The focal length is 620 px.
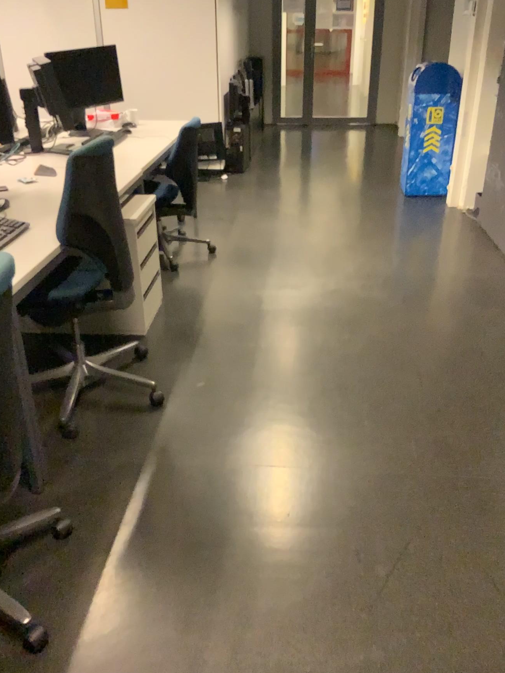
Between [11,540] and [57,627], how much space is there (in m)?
0.30

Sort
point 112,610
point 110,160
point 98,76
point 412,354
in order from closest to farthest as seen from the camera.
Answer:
1. point 112,610
2. point 110,160
3. point 412,354
4. point 98,76

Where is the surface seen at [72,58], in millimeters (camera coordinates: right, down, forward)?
(-1138, -1755, 3887)

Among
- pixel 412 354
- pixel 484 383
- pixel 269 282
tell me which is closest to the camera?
pixel 484 383

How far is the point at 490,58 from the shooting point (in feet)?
13.7

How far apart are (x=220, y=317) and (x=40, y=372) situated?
1007 millimetres

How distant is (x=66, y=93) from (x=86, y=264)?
2.01 metres

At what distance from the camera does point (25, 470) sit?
1876mm

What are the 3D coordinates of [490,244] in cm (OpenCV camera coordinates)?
(165, -64, 429)

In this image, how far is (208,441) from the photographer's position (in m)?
2.38

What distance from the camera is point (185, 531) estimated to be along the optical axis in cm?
196

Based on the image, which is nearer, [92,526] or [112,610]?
[112,610]

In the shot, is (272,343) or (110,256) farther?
(272,343)

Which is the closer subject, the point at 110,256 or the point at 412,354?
the point at 110,256

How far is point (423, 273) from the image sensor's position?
3.88 m

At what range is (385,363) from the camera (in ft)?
9.45

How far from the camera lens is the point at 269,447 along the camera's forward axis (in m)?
2.34

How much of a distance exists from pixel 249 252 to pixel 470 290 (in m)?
1.45

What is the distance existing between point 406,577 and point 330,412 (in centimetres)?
84

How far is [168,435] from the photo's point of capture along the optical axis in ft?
7.92

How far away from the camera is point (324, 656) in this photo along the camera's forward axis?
5.20 ft

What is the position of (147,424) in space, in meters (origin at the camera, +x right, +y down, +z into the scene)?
(-0.42, 0.35, 2.49)

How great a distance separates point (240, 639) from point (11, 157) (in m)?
2.79
